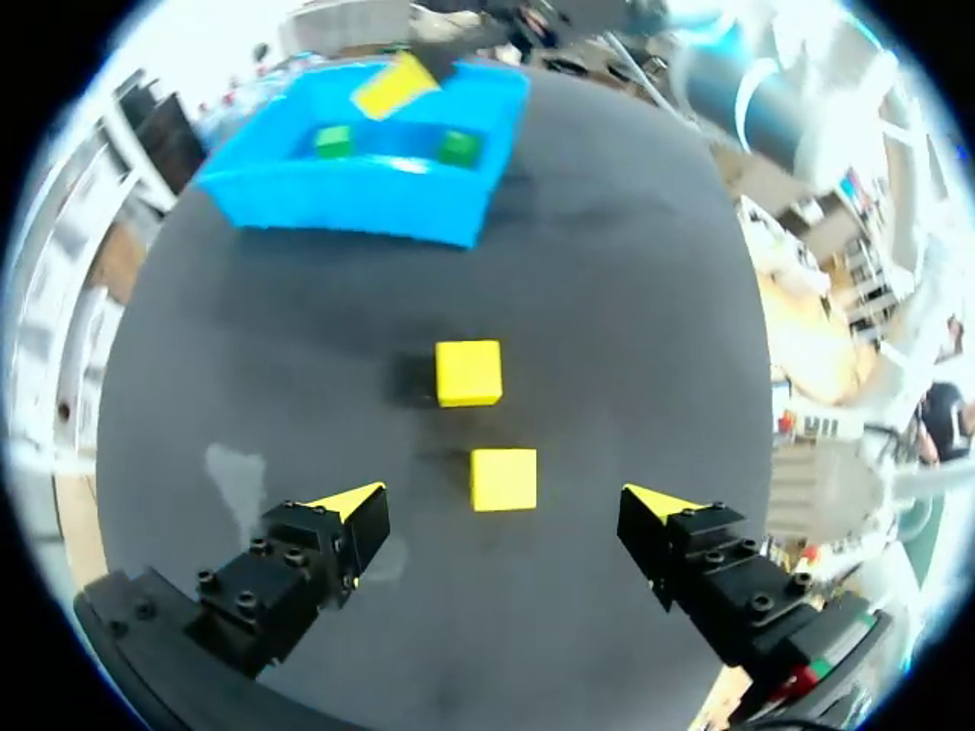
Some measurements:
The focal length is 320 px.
Determine the physical width of the yellow cube seen at (503, 472). (Unit: centimeters) Round it. Don't use digits.

Three centimetres.

So how far away from us is the yellow cube seen at (503, 472) in this picture (centimeters)? Round it. Don't use digits.

Fifteen centimetres.

